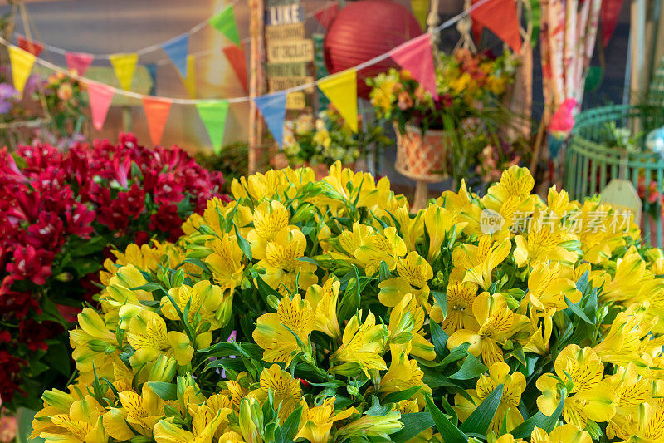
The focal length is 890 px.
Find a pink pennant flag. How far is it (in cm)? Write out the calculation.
Location: (418, 61)
Opposite edges: (407, 41), (436, 99)
Size in the image = sqrt((436 - 407)^2 + (99 - 41)^2) = 65 px
True size ≈ 20.5 cm
Depth = focal length * true size / size in the image = 890 * 20.5 / 65 = 280.7 cm
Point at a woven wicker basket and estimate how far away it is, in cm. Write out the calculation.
Location: (423, 154)
Opposite edges: (394, 128), (448, 174)
Size in the image = sqrt((448 - 394)^2 + (174 - 128)^2) = 71 px
True size ≈ 25.1 cm
Depth = focal length * true size / size in the image = 890 * 25.1 / 71 = 314.6 cm
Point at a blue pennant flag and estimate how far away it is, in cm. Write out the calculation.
Location: (273, 113)
Opposite edges: (269, 94), (281, 146)
Size in the image = sqrt((281 - 269)^2 + (146 - 94)^2) = 53 px
True size ≈ 17.6 cm
Depth = focal length * true size / size in the image = 890 * 17.6 / 53 = 295.5 cm
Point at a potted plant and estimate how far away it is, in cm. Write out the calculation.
Location: (443, 115)
Opposite edges: (395, 164), (510, 53)
Size in the image = sqrt((510 - 395)^2 + (164 - 53)^2) = 160 px
True size ≈ 56.2 cm
Depth = focal length * true size / size in the image = 890 * 56.2 / 160 = 312.6 cm
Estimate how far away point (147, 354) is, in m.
1.458
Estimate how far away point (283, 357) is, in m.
1.433
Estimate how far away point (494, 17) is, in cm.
285.2
